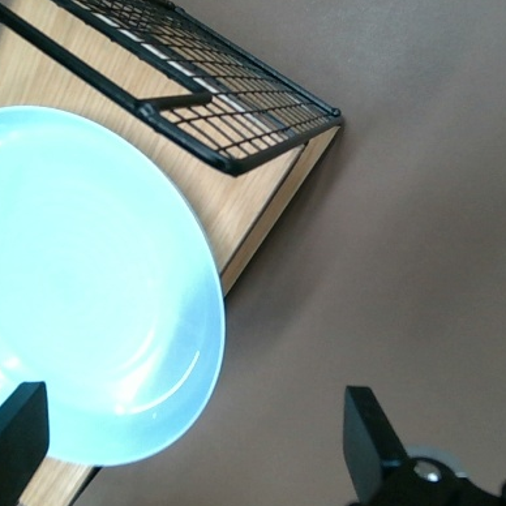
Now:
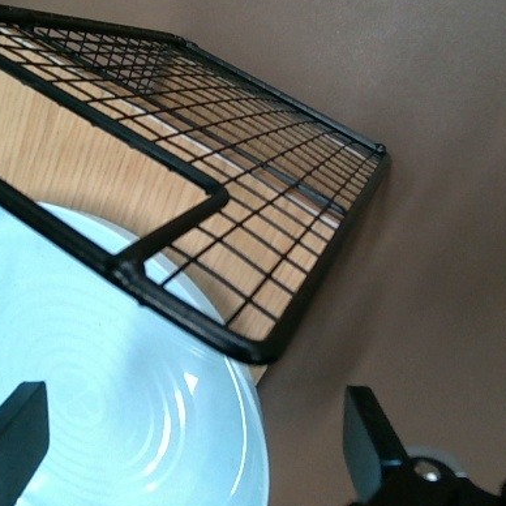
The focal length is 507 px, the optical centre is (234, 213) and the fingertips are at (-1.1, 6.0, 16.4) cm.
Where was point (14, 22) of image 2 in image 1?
out of view
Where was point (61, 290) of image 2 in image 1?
[65, 190]
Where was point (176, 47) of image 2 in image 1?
[166, 10]
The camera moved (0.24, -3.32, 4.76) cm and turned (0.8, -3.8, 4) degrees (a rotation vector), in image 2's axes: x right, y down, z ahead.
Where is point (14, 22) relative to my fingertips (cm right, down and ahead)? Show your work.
Match in image 1: out of view, so can't triangulate
Depth by eye ≈ 19.6 cm
Right of the camera ≈ -8.6 cm
Down from the camera ≈ -7.5 cm
Offset = (right, down, depth) - fingertips = (-8.6, -7.5, 19.6) - (-1.1, 6.0, 16.4) = (-7.5, -13.5, 3.2) cm
Between the fingers? no
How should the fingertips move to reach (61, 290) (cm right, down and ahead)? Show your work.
Match in image 1: (65, 190)
Lens distortion: small
With the camera's turn undone = (65, 190) rotated by (-0.8, 3.8, -4) degrees = (101, 208)
Disparity in y = 208 - 290 = -82 px
Pixels from centre = 208 - 213 = -5 px
Depth = (focal length · move down - pixels from centre · move ahead) / disparity = (507 · (-3.32) - (-5) · 4.76) / (-82) = (-1683.24 - (-23.8)) / (-82) = -1659.44 / (-82) = 20.2 cm
Right of the camera = (x - centre x) · depth / focal length = (61 - 234) · 20.2 / 507 = -6.9 cm
Down from the camera = (y - centre y) · depth / focal length = (290 - 213) · 20.2 / 507 = 3.1 cm
Offset = (right, down, depth) - fingertips = (-6.9, 3.1, 20.2) - (-1.1, 6.0, 16.4) = (-5.8, -2.9, 3.8) cm
Between the fingers? no
